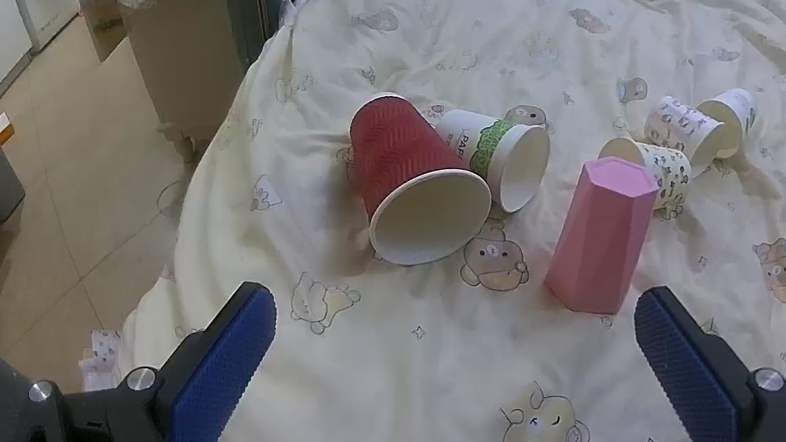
With the pink hexagonal cup @ (610, 210) as the reference, is the red ribbed paper cup @ (426, 204) to its left or right in the image?
left
Is the red ribbed paper cup @ (426, 204) over 120 mm wide? Answer yes or no.
no
